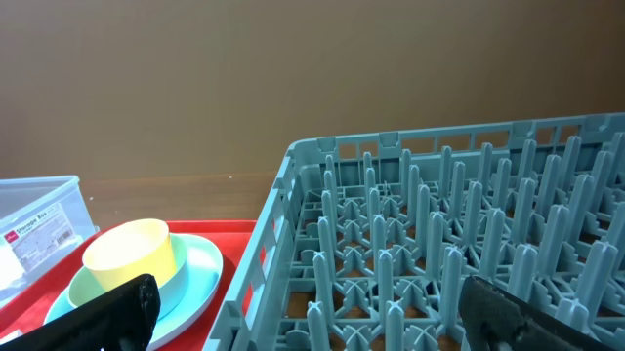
Query: Gripper needs to face the red tray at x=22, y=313. What's the shift across and up/down? Measure in cm. Count right and up as positive.
Result: [-33.1, -22.5]
Query: After a 7cm push forward along its pointing axis, is the end effector still shy of the yellow cup? Return a boolean.
Result: True
Query: Along the approach axis, how far is the red tray ahead of the jaws? Measure in cm.
Result: 18.9
Query: How far left or right should I steer the arm to line up with the light-blue plate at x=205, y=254? Measure in cm. Positive means right.
Result: -12.8
Query: Looking at the image, how far left or right of the fingertips is the yellow cup? Measure in cm. Count right as positive.
Result: -16.4
